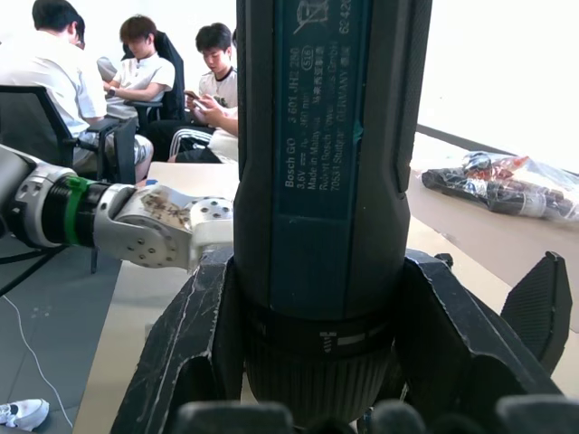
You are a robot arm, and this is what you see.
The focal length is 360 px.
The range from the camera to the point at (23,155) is 11 in.
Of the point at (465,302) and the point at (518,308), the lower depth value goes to the point at (465,302).
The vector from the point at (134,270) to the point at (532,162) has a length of 25 in.
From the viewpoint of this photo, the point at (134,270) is 14 in away.
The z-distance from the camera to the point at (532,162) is 24 in.
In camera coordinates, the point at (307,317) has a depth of 3 in.
